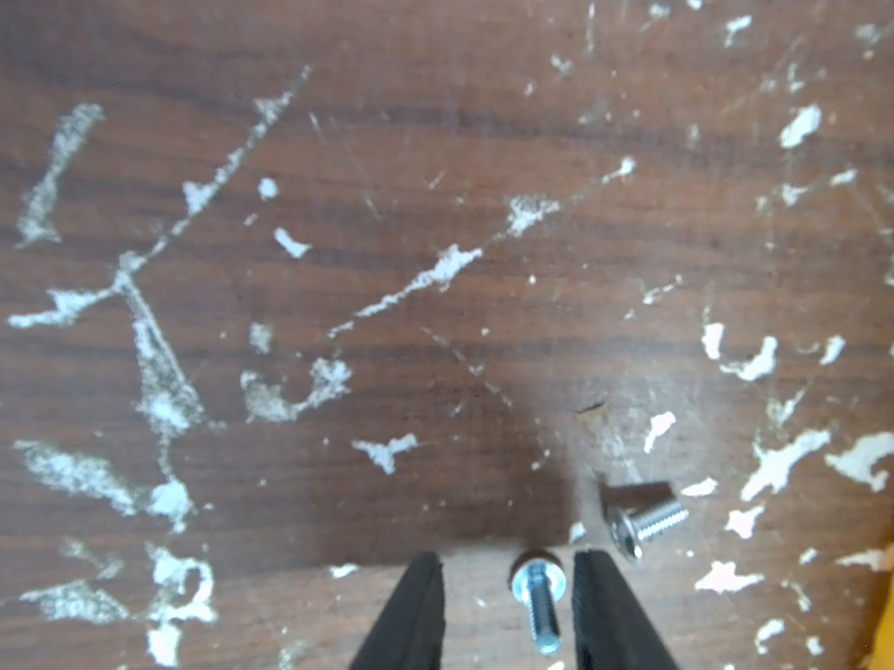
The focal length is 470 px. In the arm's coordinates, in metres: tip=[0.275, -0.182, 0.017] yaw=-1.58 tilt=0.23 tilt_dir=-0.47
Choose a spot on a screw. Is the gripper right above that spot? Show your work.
Screw: pixel (536, 578)
Spot straight below the gripper: (498, 545)
Gap right in the image ≈ 0.008 m
Gap up in the image ≈ -0.006 m
Image right, in the arm's axes = (cos(yaw), sin(yaw)) = (cos(-1.58), sin(-1.58)) = (-0.009, -1.000)
Image up, in the arm's axes = (-sin(yaw), cos(yaw)) = (1.000, -0.009)
Move = gap right × image right + gap up × image up = 0.008 × (-0.009, -1.000) + (-0.006) × (1.000, -0.009) = (-0.006, -0.008) m
Goal = tip + move = (0.275, -0.182) + (-0.006, -0.008) = (0.269, -0.190) m
Length of the move = √((-0.006)² + (-0.008)²) = 0.010 m
Lined up (within 0.02 m)? 0.010 < 0.02, so yes
